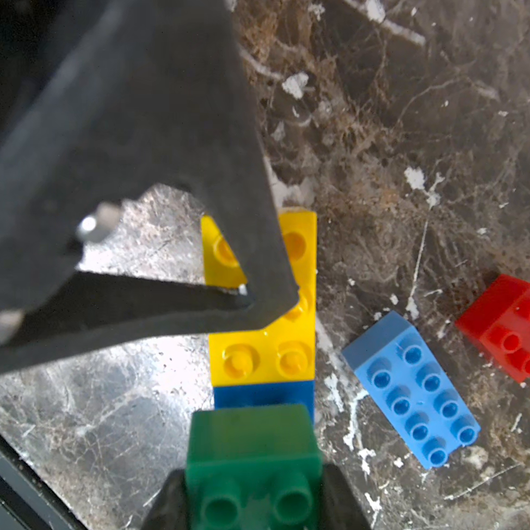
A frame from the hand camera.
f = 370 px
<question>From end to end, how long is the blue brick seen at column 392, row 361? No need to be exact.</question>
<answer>0.07m</answer>
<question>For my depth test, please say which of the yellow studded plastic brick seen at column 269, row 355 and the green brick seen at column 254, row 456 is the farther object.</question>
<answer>the yellow studded plastic brick</answer>
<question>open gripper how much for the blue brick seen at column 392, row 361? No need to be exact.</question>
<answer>0.03m</answer>
